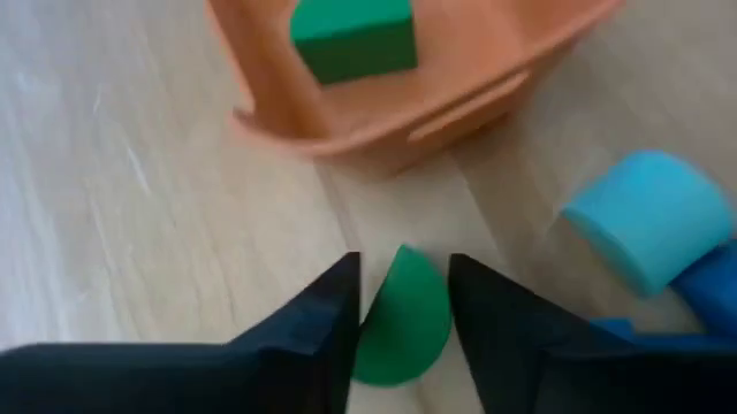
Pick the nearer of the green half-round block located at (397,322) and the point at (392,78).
the green half-round block located at (397,322)
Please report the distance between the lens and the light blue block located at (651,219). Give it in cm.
10.2 centimeters
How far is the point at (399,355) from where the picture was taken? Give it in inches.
3.9 inches
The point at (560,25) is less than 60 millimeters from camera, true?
no
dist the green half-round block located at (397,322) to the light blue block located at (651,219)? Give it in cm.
7.6 centimeters
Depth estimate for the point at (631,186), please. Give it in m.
0.106 meters
